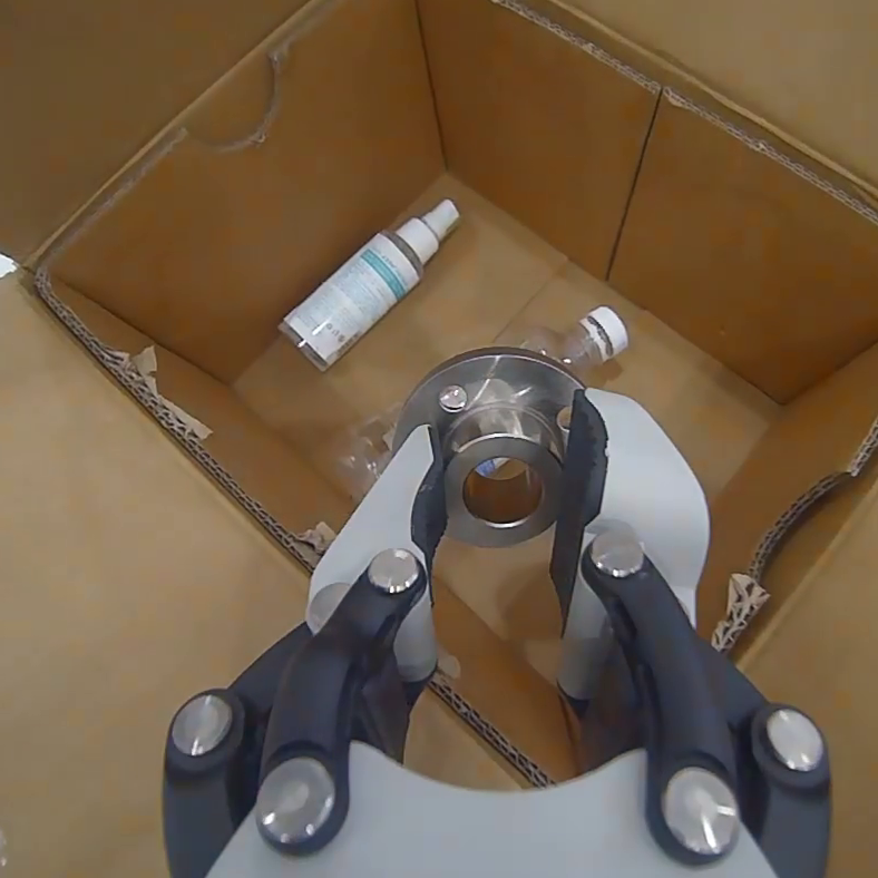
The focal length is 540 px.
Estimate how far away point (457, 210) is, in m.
0.35
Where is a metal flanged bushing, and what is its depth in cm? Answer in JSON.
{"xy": [503, 440], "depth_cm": 12.0}
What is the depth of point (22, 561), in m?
0.15
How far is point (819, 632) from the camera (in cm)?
15.0
